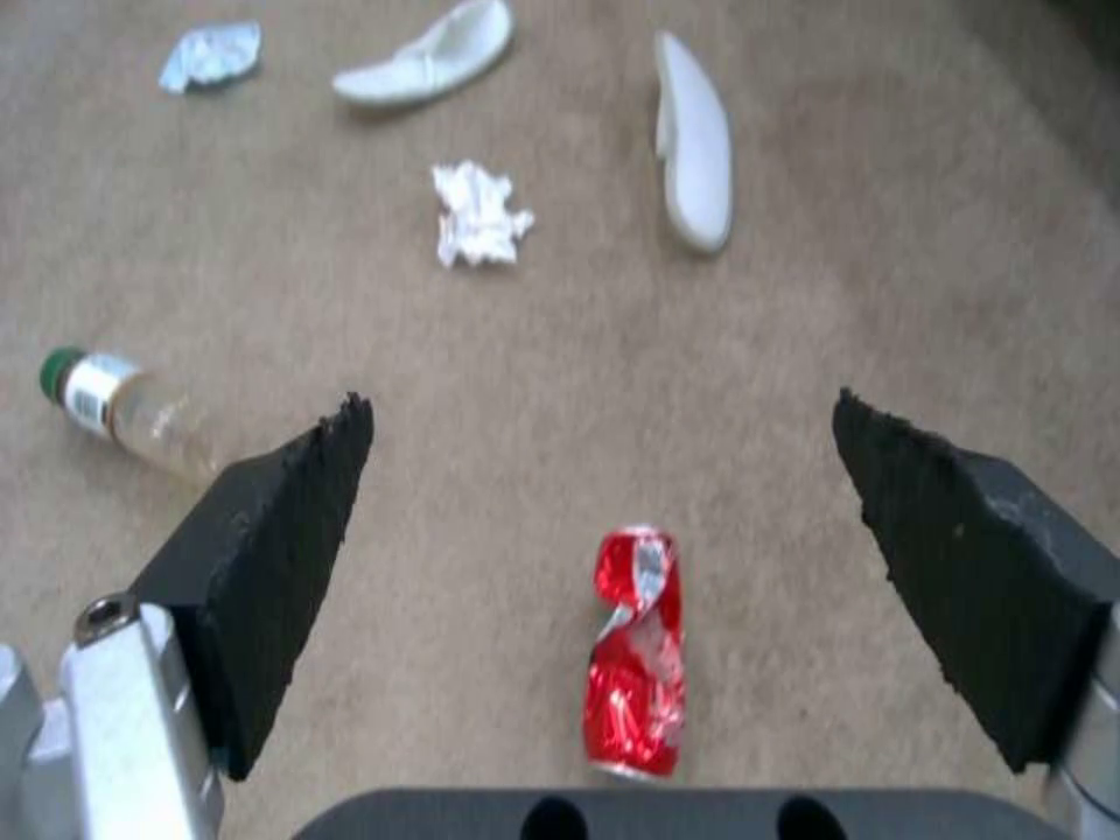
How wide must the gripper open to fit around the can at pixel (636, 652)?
about 58 millimeters
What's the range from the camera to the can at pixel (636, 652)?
about 346 millimeters
